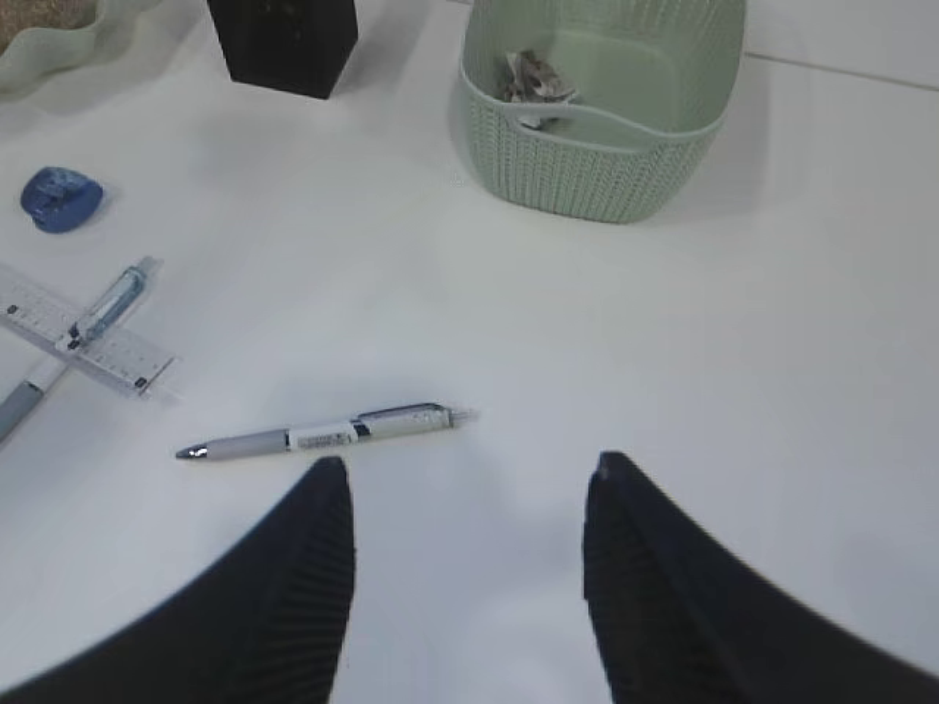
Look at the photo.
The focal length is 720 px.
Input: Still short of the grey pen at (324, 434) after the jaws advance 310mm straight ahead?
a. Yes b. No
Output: b. No
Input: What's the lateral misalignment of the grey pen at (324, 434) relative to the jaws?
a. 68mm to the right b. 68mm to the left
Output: b. 68mm to the left
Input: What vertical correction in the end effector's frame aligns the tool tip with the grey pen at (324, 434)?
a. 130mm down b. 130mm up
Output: a. 130mm down
